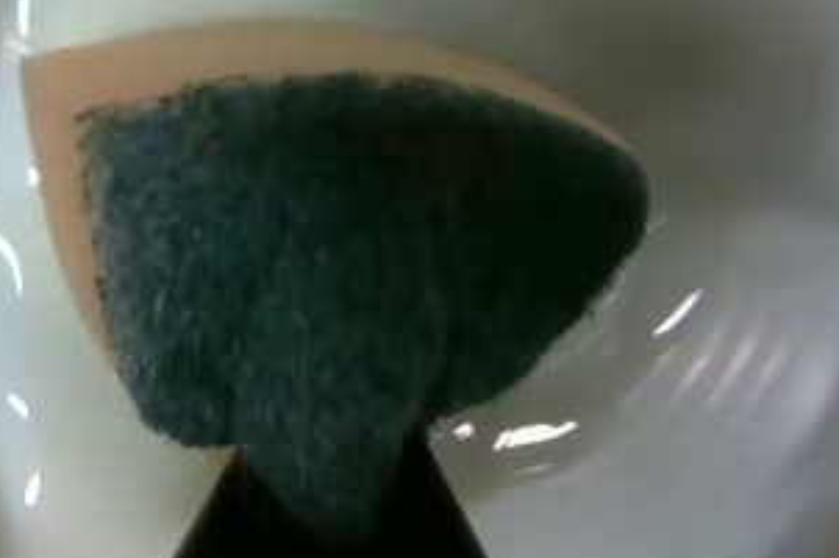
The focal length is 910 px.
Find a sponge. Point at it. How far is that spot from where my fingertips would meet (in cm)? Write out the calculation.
Where the fingertips would meet: pixel (328, 465), depth ~ 9.5 cm
Sponge: pixel (345, 226), depth ~ 8.0 cm
Forward = object depth - fingertip depth = 8.0 - 9.5 = -1.5 cm
Right of the fingertips ~ 0.2 cm
Down from the fingertips ~ -2.7 cm
Straight-line distance = sqrt(forward**2 + right**2 + down**2) = sqrt((-1.5)**2 + 0.2**2 + (-2.7)**2) = 3.1 cm
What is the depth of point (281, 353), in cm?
7.8
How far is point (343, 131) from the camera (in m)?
0.081
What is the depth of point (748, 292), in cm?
13.5
